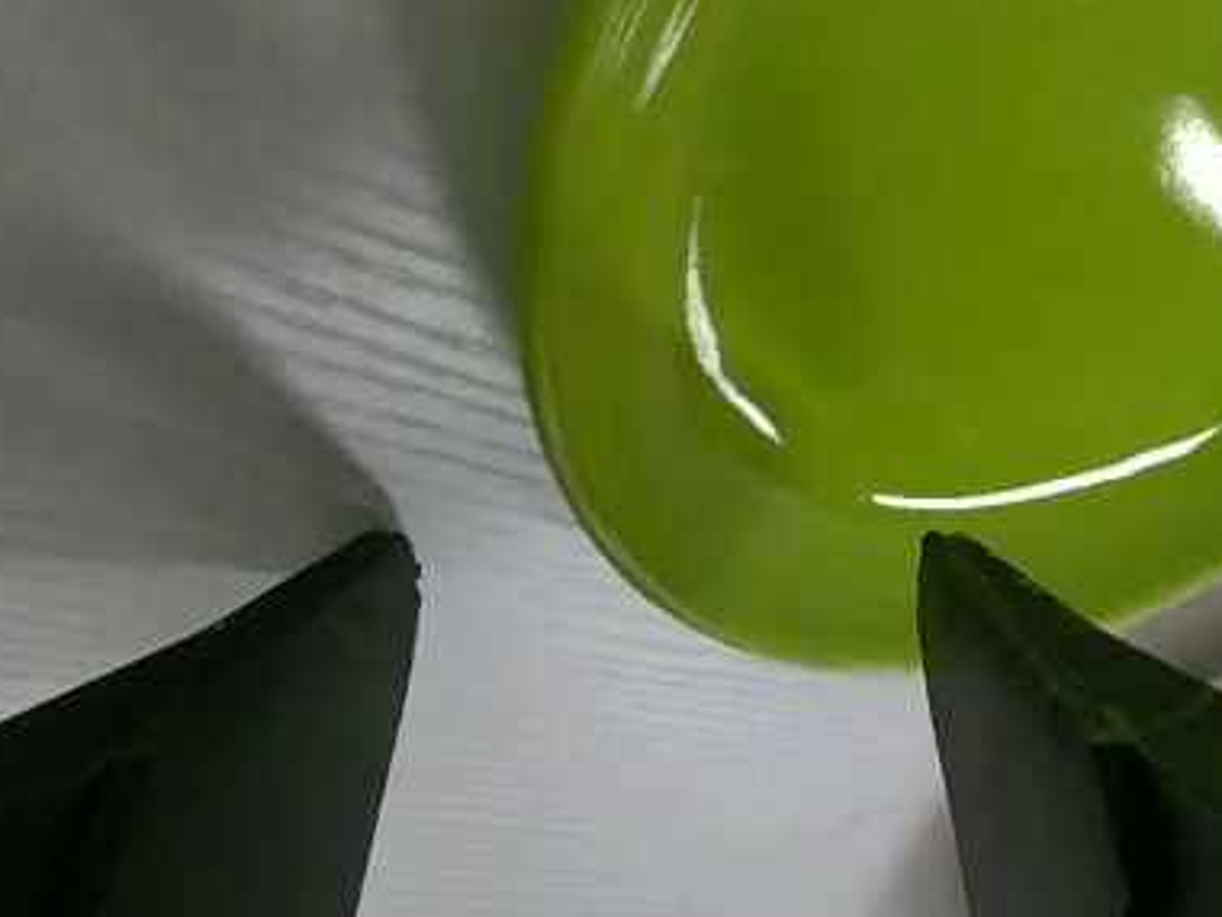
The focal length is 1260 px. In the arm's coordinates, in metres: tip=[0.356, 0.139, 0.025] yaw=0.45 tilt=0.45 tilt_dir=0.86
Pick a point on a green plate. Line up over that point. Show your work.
Green plate: at (1123, 49)
Spot straight below the gripper: (657, 557)
Gap right in the picture ≈ 0.059 m
Gap up in the picture ≈ 0.050 m
Picture right, in the arm's axes = (cos(yaw), sin(yaw)) = (cos(0.45), sin(0.45)) = (0.900, 0.435)
Picture up, in the arm's axes = (-sin(yaw), cos(yaw)) = (-0.435, 0.900)
Move = gap right * picture right + gap up * picture up = 0.059 * (0.900, 0.435) + 0.050 * (-0.435, 0.900) = (0.031, 0.071) m
New position = tip + move = (0.356, 0.139) + (0.031, 0.071) = (0.387, 0.210) m
Distance to move = sqrt(0.031^2 + 0.071^2) = 0.077 m
Lined up already (within 0.02 m)? 0.077 >= 0.02, so no
